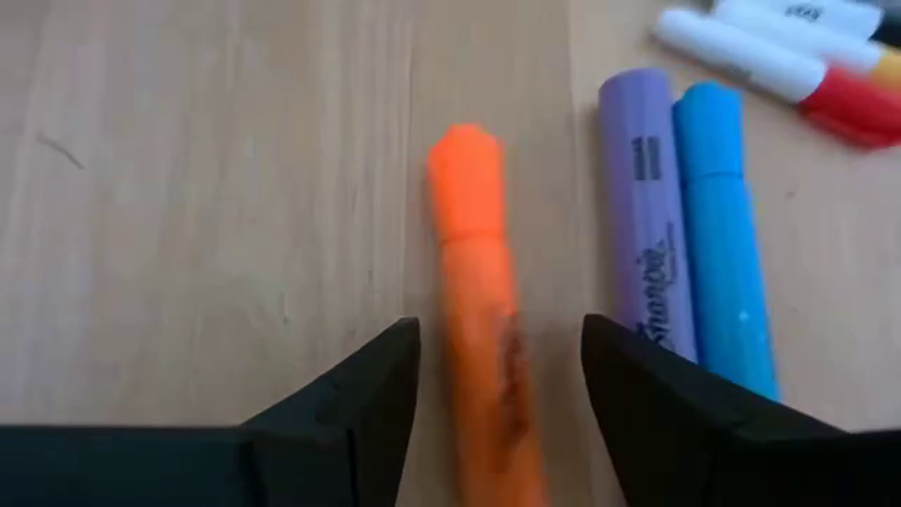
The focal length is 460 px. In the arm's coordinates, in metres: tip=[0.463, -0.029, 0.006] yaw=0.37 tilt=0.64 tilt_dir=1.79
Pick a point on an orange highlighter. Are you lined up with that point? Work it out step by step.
Orange highlighter: at (479, 324)
Going straight down, the gripper lands at: (498, 334)
Gap right in the picture ≈ -0.006 m
Gap up in the picture ≈ 0.001 m
Picture right, in the arm's axes = (cos(yaw), sin(yaw)) = (cos(0.37), sin(0.37)) = (0.932, 0.362)
Picture up, in the arm's axes = (-sin(yaw), cos(yaw)) = (-0.362, 0.932)
Move = gap right × picture right + gap up × picture up = -0.006 × (0.932, 0.362) + 0.001 × (-0.362, 0.932) = (-0.006, -0.001) m
Target = tip + move = (0.463, -0.029) + (-0.006, -0.001) = (0.457, -0.030) m
Length of the move = √((-0.006)² + (-0.001)²) = 0.006 m
Lined up (within 0.02 m)? 0.006 < 0.02, so yes
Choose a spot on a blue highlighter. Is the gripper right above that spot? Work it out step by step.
Blue highlighter: at (721, 231)
Going straight down, the gripper lands at: (498, 334)
Gap right in the picture ≈ 0.051 m
Gap up in the picture ≈ 0.024 m
Picture right, in the arm's axes = (cos(yaw), sin(yaw)) = (cos(0.37), sin(0.37)) = (0.932, 0.362)
Picture up, in the arm's axes = (-sin(yaw), cos(yaw)) = (-0.362, 0.932)
Move = gap right × picture right + gap up × picture up = 0.051 × (0.932, 0.362) + 0.024 × (-0.362, 0.932) = (0.039, 0.041) m
Target = tip + move = (0.463, -0.029) + (0.039, 0.041) = (0.502, 0.012) m
Length of the move = √(0.039² + 0.041²) = 0.057 m
Lined up (within 0.02 m)? 0.057 ≥ 0.02, so no
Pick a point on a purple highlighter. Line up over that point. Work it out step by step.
Purple highlighter: at (641, 211)
Going straight down, the gripper lands at: (498, 334)
Gap right in the picture ≈ 0.031 m
Gap up in the picture ≈ 0.028 m
Picture right, in the arm's axes = (cos(yaw), sin(yaw)) = (cos(0.37), sin(0.37)) = (0.932, 0.362)
Picture up, in the arm's axes = (-sin(yaw), cos(yaw)) = (-0.362, 0.932)
Move = gap right × picture right + gap up × picture up = 0.031 × (0.932, 0.362) + 0.028 × (-0.362, 0.932) = (0.019, 0.037) m
Target = tip + move = (0.463, -0.029) + (0.019, 0.037) = (0.482, 0.008) m
Length of the move = √(0.019² + 0.037²) = 0.042 m
Already lined up (within 0.02 m)? 0.042 ≥ 0.02, so no
